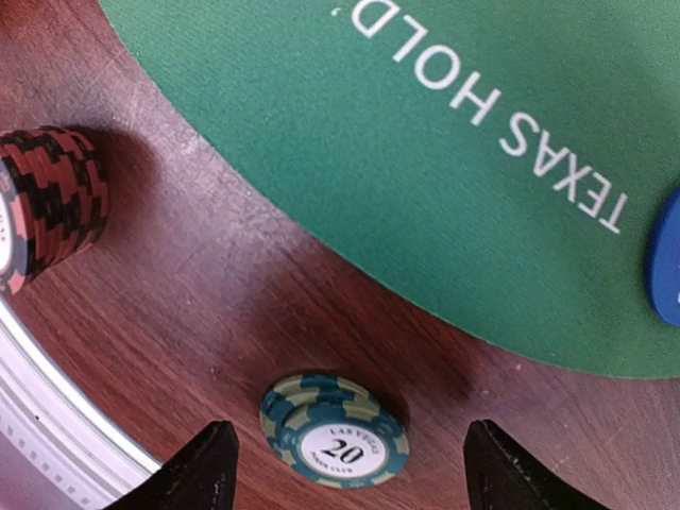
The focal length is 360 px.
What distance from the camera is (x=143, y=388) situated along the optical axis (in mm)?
110

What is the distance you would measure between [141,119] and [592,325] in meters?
0.14

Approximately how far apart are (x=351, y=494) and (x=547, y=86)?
0.15m

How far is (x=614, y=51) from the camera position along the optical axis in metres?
0.06

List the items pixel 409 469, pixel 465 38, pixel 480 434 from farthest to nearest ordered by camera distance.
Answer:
pixel 409 469, pixel 480 434, pixel 465 38

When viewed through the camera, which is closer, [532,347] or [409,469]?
[532,347]

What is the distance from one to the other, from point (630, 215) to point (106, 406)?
0.638ft

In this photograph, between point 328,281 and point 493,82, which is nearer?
point 493,82

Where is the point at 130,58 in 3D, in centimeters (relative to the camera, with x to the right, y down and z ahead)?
(-5.8, -5.2, 7.6)

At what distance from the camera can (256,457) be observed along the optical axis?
11.6cm

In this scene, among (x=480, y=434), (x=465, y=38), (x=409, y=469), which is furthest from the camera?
(x=409, y=469)

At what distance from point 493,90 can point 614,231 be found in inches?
1.95

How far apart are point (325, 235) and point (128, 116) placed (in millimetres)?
64

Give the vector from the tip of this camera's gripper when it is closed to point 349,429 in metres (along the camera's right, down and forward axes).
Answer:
(-0.001, -0.005, 0.000)

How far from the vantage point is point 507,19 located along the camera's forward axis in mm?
65

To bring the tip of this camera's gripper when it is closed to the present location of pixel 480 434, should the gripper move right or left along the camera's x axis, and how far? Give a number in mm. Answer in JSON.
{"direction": "right", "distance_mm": 37}

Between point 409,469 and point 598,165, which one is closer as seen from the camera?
point 598,165

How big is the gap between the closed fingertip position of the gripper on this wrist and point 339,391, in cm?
1.7

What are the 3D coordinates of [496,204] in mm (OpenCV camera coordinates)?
(35, -11, 79)

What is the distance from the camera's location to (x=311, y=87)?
0.07 metres

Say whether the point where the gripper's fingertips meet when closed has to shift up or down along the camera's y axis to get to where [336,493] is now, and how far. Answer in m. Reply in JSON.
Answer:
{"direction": "down", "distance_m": 0.039}

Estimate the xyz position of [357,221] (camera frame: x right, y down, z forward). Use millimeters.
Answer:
(3, -7, 83)

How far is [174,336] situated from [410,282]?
0.07 metres

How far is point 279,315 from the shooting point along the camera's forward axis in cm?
9.5

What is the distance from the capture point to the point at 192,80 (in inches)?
2.95

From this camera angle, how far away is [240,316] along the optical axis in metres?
0.10

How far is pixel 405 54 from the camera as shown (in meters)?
0.07
